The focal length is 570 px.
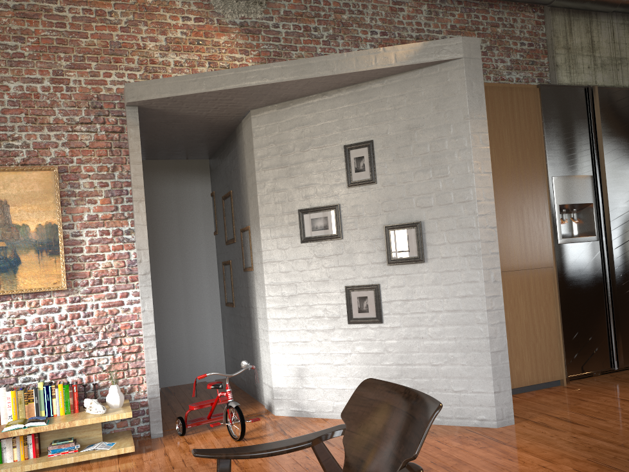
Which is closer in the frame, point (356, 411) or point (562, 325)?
point (356, 411)

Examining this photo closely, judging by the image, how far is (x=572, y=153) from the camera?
5.88 meters

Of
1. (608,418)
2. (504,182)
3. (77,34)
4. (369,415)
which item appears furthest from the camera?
(504,182)

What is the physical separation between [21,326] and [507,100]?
16.2 ft

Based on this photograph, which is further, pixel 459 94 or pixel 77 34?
pixel 77 34

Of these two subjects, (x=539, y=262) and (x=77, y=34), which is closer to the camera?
(x=77, y=34)

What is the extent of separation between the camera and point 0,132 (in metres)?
4.85

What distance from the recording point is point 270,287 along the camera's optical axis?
543cm

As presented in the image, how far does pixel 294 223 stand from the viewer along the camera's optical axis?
532cm

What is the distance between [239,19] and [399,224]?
2.66 m

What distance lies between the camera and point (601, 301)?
19.2 feet

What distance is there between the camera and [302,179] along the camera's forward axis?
5285 mm

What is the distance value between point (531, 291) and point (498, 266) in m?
1.22

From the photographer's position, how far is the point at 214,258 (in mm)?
7648

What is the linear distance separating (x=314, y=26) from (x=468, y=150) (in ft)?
7.81

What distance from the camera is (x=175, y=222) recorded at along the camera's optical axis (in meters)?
7.50

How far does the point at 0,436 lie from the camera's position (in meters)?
4.15

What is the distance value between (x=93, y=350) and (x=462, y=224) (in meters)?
3.35

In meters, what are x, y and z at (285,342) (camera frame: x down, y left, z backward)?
(1.01, 0.27, -5.35)

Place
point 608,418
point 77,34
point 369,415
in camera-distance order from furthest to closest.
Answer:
1. point 77,34
2. point 608,418
3. point 369,415

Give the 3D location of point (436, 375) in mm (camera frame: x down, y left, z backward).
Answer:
(1155, -1009, -4677)

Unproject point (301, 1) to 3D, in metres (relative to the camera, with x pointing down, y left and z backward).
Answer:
(-2.41, 0.14, -5.94)

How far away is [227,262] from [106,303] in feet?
7.01
